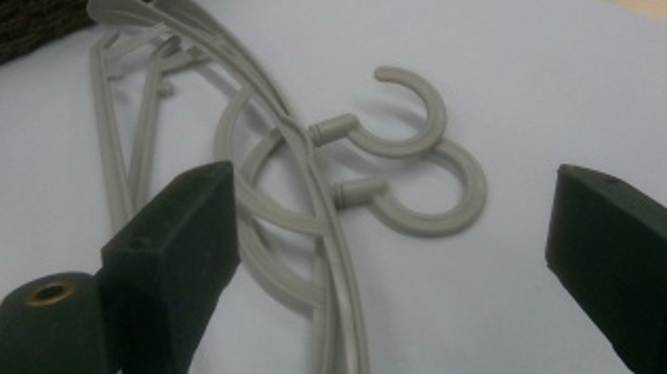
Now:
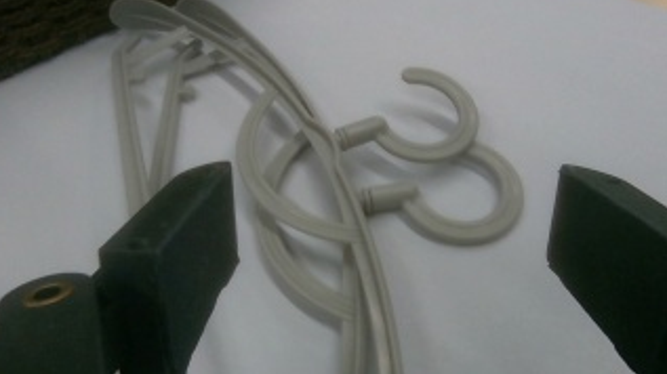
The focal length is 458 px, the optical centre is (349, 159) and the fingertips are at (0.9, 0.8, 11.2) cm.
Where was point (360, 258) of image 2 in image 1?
[331, 249]
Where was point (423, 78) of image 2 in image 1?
[395, 77]
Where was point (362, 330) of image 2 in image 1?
[332, 317]
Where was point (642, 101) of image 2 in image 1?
[606, 100]
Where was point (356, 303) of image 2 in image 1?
[326, 292]
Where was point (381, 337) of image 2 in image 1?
[349, 323]
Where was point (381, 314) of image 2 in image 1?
[349, 301]
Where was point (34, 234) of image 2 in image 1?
[17, 232]
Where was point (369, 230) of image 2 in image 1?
[339, 223]
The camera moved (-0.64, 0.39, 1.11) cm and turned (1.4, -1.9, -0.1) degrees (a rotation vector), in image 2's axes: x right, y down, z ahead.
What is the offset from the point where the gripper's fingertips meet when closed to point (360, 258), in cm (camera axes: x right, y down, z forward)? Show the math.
In image 1: (331, 249)
Lens distortion: small
With the camera's turn undone = (331, 249) rotated by (-1.4, 1.9, 0.1) degrees = (346, 261)
Parallax in x = 346 - 360 = -14 px
Pixels from centre = 346 - 349 = -3 px
Depth = (focal length * move right - pixels from centre * move ahead) / parallax = (458 * (-0.64) - (-3) * 1.11) / (-14) = (-293.12 - (-3.33)) / (-14) = -289.79 / (-14) = 20.7 cm
Right of the camera = (x - centre x) * depth / focal length = (360 - 349) * 20.7 / 458 = 0.5 cm
Down from the camera = (y - centre y) * depth / focal length = (258 - 159) * 20.7 / 458 = 4.5 cm
From the fingertips = (right, down, depth) - fingertips = (0.5, 4.5, 20.7) - (0.9, 0.8, 11.2) = (-0.4, 3.7, 9.5) cm
Between the fingers? no
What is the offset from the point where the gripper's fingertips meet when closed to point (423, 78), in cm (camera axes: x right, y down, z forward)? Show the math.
In image 1: (395, 77)
Lens distortion: small
With the camera's turn undone = (395, 77) rotated by (-1.4, 1.9, 0.1) degrees = (410, 88)
Parallax in x = 410 - 423 = -13 px
Pixels from centre = 410 - 349 = 61 px
Depth = (focal length * move right - pixels from centre * move ahead) / parallax = (458 * (-0.64) - 61 * 1.11) / (-13) = (-293.12 - 67.71) / (-13) = -360.83 / (-13) = 27.8 cm
Right of the camera = (x - centre x) * depth / focal length = (423 - 349) * 27.8 / 458 = 4.5 cm
Down from the camera = (y - centre y) * depth / focal length = (78 - 159) * 27.8 / 458 = -4.9 cm
From the fingertips = (right, down, depth) - fingertips = (4.5, -4.9, 27.8) - (0.9, 0.8, 11.2) = (3.6, -5.7, 16.6) cm
Between the fingers? no
